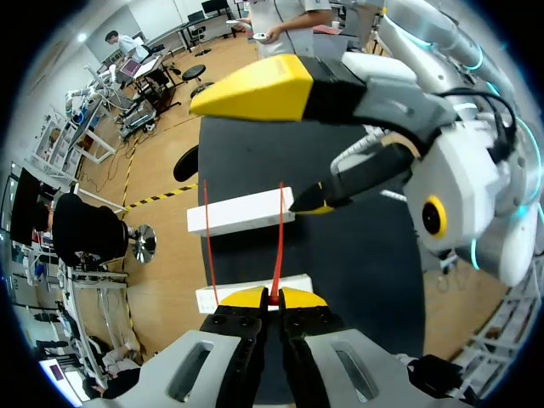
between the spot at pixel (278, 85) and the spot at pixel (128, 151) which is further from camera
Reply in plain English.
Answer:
The spot at pixel (128, 151) is further away.
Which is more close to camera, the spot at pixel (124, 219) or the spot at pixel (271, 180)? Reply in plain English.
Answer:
That's the spot at pixel (271, 180).
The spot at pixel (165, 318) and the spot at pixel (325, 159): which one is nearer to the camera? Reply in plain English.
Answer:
the spot at pixel (325, 159)
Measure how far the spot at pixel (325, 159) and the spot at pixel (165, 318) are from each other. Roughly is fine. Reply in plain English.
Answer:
About 1.73 m.
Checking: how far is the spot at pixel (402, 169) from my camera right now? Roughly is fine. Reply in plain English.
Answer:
0.11 m from the camera.
